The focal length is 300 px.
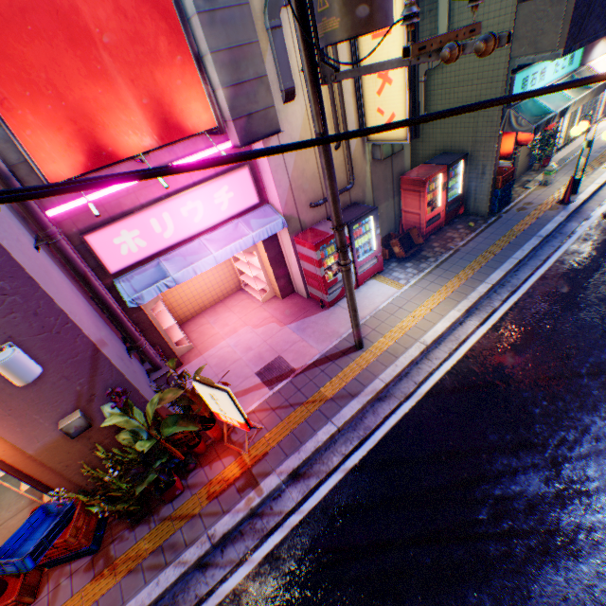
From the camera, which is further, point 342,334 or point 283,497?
point 342,334

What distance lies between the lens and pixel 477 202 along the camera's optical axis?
34.4ft

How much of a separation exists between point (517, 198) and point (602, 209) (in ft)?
7.77

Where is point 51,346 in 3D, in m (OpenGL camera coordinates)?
(-3.42, -0.59, -4.12)

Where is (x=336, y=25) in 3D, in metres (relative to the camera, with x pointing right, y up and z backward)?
(0.33, 2.77, -3.02)

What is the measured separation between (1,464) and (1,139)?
5010 millimetres

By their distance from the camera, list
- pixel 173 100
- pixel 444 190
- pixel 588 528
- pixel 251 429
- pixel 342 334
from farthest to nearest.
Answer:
1. pixel 444 190
2. pixel 342 334
3. pixel 251 429
4. pixel 173 100
5. pixel 588 528

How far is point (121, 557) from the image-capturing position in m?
4.98

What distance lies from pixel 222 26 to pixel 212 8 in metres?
0.25

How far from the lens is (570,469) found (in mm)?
4660

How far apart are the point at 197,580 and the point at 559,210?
13.3m

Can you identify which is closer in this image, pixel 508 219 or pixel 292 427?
pixel 292 427

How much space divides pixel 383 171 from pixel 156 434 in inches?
351

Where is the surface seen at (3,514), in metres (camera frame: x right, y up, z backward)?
(-6.02, -4.25, -6.09)

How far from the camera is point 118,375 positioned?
482 cm

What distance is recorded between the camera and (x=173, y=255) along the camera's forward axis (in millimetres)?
6766

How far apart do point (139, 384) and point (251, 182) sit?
5.02 metres

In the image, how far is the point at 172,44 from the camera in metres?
4.92

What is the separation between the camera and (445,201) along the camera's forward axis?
10.1 m

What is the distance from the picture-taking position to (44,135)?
4.44 meters

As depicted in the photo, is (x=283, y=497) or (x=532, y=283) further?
(x=532, y=283)

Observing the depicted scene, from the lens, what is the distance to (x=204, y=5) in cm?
479

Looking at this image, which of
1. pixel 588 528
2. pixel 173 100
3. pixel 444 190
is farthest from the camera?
pixel 444 190
